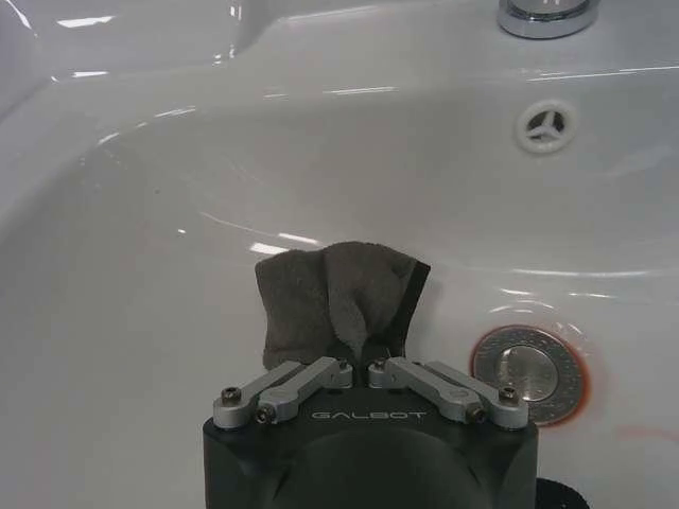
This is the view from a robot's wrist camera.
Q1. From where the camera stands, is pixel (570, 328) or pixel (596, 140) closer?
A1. The nearer one is pixel (596, 140).

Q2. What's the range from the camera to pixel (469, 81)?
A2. Approximately 21.3 cm.

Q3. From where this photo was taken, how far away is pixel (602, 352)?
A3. I'd estimate 23.4 cm.

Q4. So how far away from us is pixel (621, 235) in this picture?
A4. It's about 23.0 cm away.

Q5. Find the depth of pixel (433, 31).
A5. Somewhere near 23.9 cm.

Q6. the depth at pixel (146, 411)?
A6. Looks like 26.6 cm.

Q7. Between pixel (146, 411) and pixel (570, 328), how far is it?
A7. The distance is about 26.8 cm.

